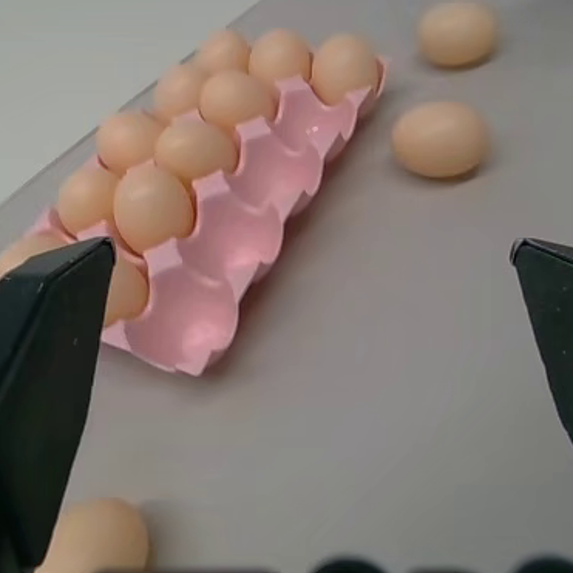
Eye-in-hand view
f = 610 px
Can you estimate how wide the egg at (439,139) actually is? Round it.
5 cm

